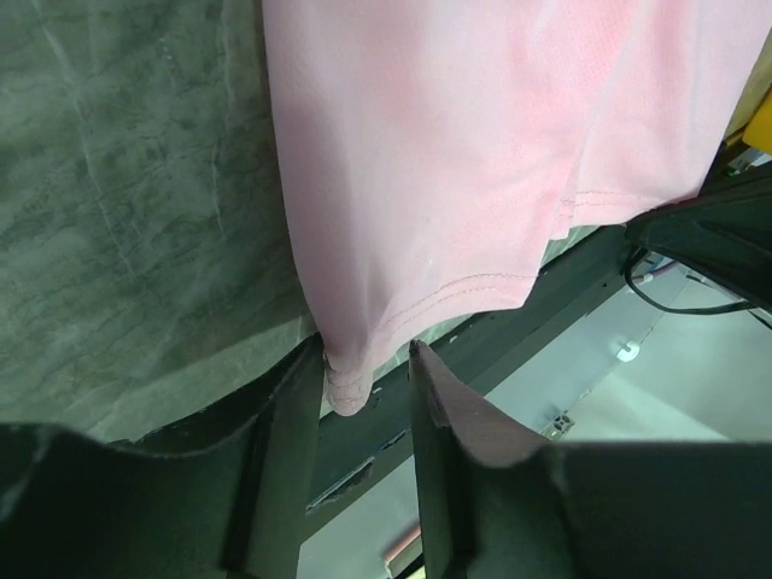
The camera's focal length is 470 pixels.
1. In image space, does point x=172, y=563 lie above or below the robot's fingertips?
Point x=172, y=563 appears below the robot's fingertips in the picture.
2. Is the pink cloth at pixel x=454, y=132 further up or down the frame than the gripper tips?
The pink cloth at pixel x=454, y=132 is further up in the frame.
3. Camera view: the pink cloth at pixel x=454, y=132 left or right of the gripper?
Hmm, right.
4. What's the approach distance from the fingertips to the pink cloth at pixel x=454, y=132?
Approximately 0.044 meters.
